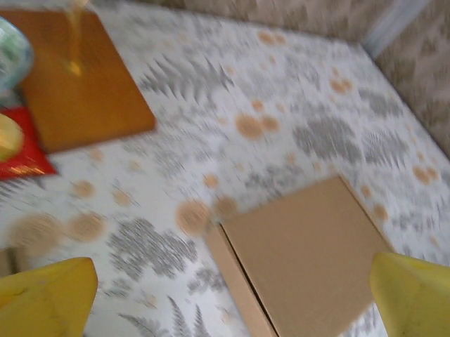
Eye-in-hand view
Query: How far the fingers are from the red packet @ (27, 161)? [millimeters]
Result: 250 millimeters.
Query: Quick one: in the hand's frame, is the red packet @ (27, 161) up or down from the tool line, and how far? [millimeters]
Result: Down by 32 millimeters.
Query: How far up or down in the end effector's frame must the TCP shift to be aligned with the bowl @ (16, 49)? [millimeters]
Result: Up by 61 millimeters.
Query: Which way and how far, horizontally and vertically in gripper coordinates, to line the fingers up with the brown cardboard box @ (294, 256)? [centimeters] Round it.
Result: Right by 6 centimeters and down by 12 centimeters.
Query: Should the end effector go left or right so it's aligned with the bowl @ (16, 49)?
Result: Left.
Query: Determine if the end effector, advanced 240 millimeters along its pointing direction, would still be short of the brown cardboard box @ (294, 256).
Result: Nope.
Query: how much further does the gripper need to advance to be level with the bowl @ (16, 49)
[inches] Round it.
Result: 9 inches.
